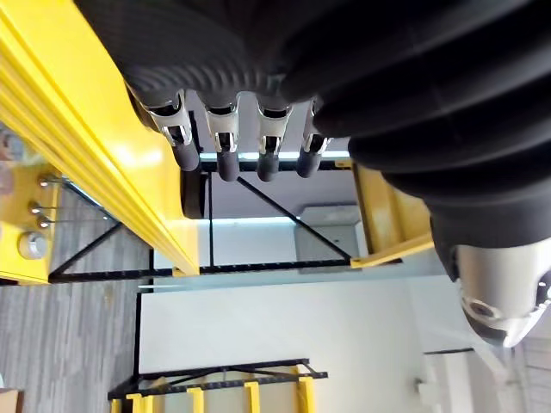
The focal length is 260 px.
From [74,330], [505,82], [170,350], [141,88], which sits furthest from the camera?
[170,350]

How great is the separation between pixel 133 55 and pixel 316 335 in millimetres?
2436

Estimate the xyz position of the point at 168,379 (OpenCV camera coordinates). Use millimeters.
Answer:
(-846, 1225, 1967)

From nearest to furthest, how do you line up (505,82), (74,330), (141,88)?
(505,82) < (141,88) < (74,330)

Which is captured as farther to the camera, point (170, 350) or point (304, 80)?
point (170, 350)

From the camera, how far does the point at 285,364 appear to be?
2133mm

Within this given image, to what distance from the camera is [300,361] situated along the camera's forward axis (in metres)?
2.153

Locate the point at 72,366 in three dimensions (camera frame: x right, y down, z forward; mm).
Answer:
(-997, 719, 1248)

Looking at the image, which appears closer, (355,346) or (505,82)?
(505,82)

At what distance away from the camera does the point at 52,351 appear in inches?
43.89

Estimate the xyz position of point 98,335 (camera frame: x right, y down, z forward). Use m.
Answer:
(-1.039, 0.684, 1.492)

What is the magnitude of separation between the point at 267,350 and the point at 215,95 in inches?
92.92

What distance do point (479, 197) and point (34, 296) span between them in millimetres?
1427

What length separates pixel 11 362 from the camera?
0.904 m

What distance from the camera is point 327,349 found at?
7.239ft

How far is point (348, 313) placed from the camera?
2325 millimetres

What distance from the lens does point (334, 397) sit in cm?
210.9

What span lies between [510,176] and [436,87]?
0.149 ft

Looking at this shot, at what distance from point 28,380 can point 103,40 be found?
1457 millimetres

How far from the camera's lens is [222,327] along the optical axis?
2.152 meters

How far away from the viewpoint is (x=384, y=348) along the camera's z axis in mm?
2274

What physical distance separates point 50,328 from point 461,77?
5.064 ft
